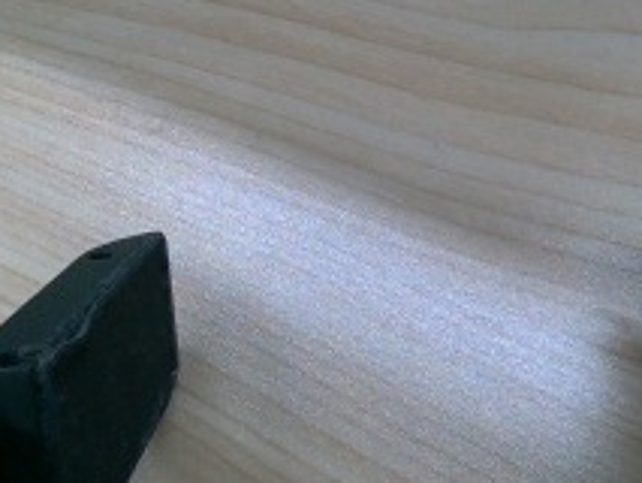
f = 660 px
The surface at 360,230 has a depth from the camera of 0.12 metres.
In the depth comparison of the surface at 333,194 and the surface at 82,378, the closer one is the surface at 82,378.
Comparing the surface at 613,161 and the surface at 408,457, the more distant object is the surface at 613,161.
Seen from the camera, the surface at 483,239 lies at a depth of 0.11 metres.
In this image, the depth of the surface at 260,52 is roughly 0.14 metres.
